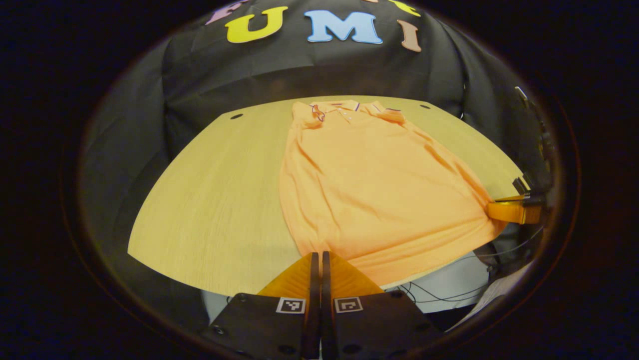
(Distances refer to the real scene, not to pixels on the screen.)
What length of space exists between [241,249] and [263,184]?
122 mm

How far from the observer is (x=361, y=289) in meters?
0.08

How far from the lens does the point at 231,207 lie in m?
0.21

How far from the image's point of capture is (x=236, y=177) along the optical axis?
262mm

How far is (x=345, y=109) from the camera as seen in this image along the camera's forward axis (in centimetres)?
46.6

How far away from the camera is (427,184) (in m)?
0.21

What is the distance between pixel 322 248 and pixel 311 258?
0.115 ft

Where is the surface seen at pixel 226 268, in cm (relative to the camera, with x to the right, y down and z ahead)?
(-10.9, 11.2, 14.0)

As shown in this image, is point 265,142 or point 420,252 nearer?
point 420,252

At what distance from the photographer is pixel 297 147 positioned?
12.09 inches

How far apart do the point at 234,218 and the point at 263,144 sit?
0.708 ft

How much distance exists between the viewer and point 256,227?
184 millimetres

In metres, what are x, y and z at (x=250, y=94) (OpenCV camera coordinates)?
(-0.350, -0.520, 0.637)

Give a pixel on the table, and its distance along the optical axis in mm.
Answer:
(214, 210), 208 mm

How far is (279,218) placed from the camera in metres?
0.19

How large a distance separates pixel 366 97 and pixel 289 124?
0.45 metres

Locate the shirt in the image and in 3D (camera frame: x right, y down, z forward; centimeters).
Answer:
[379,185], at (8.7, 0.1, 22.0)

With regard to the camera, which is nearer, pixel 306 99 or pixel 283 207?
pixel 283 207
